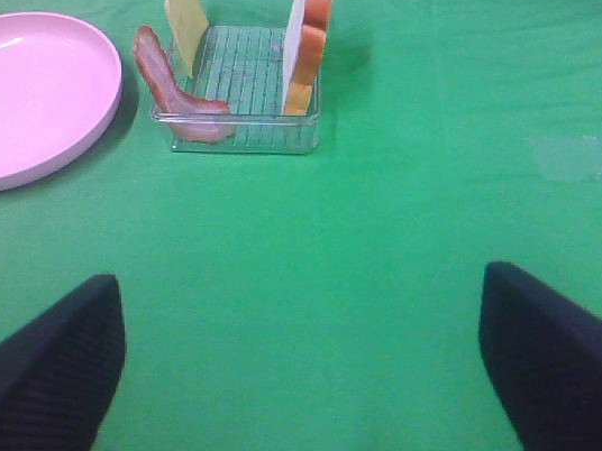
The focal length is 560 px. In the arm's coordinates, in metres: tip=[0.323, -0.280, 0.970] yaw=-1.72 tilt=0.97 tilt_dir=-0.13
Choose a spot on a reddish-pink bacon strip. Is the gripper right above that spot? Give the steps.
Reddish-pink bacon strip: pixel (172, 100)
Spot straight below the gripper: below the picture
Gap right in the picture ≈ -0.095 m
Gap up in the picture ≈ 0.253 m
Picture right, in the arm's axes = (cos(yaw), sin(yaw)) = (cos(-1.72), sin(-1.72)) = (-0.149, -0.989)
Picture up, in the arm's axes = (-sin(yaw), cos(yaw)) = (0.989, -0.149)
Move = gap right * picture right + gap up * picture up = -0.095 * (-0.149, -0.989) + 0.253 * (0.989, -0.149) = (0.264, 0.056) m
Goal = tip + move = (0.323, -0.280) + (0.264, 0.056) = (0.587, -0.224) m
Length of the move = sqrt(0.264^2 + 0.056^2) = 0.270 m
Lined up (within 0.02 m)? 0.270 >= 0.02, so no
